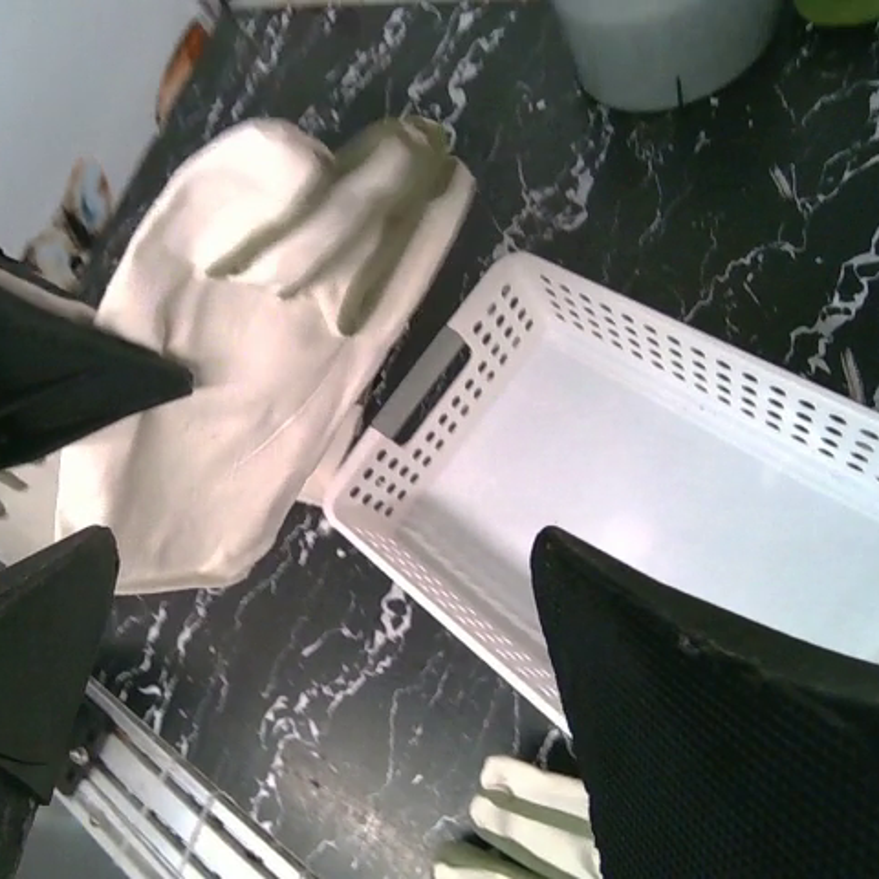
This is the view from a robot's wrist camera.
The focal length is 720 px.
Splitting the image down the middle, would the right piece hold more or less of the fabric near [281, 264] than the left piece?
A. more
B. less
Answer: B.
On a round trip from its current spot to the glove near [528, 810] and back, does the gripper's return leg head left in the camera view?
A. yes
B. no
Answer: A.
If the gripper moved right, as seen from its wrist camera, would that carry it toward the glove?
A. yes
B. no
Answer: A.
